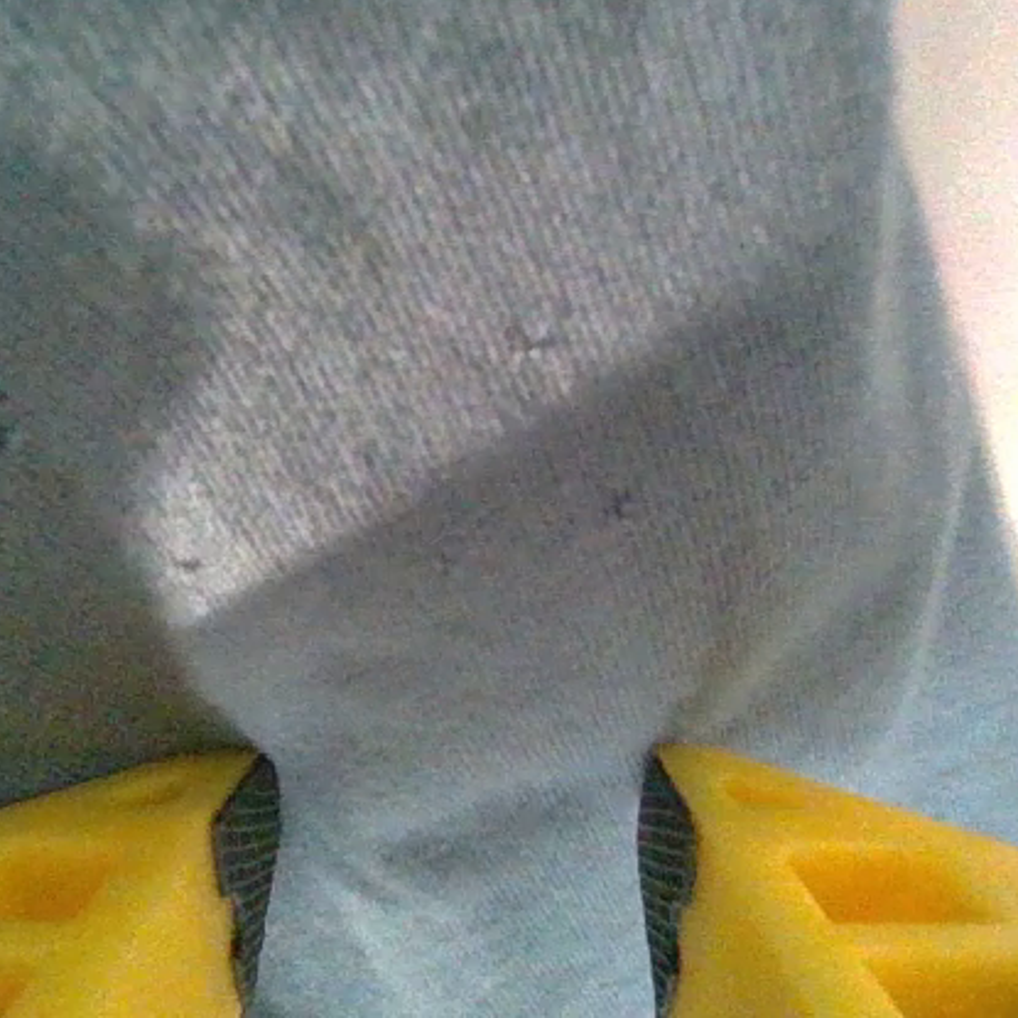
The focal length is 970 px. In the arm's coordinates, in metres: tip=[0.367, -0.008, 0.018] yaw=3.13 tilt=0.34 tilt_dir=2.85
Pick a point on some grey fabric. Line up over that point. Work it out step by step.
Grey fabric: pixel (322, 305)
Going straight down, the gripper lands at: (448, 777)
Gap right in the image ≈ -0.010 m
Gap up in the image ≈ 0.051 m
Image right, in the arm's axes = (cos(yaw), sin(yaw)) = (cos(3.13), sin(3.13)) = (-1.000, 0.012)
Image up, in the arm's axes = (-sin(yaw), cos(yaw)) = (-0.012, -1.000)
Move = gap right × image right + gap up × image up = -0.010 × (-1.000, 0.012) + 0.051 × (-0.012, -1.000) = (0.009, -0.051) m
Goal = tip + move = (0.367, -0.008) + (0.009, -0.051) = (0.376, -0.059) m
Length of the move = √(0.009² + (-0.051)²) = 0.052 m
Lined up to begin with (within 0.02 m)? 0.052 ≥ 0.02, so no
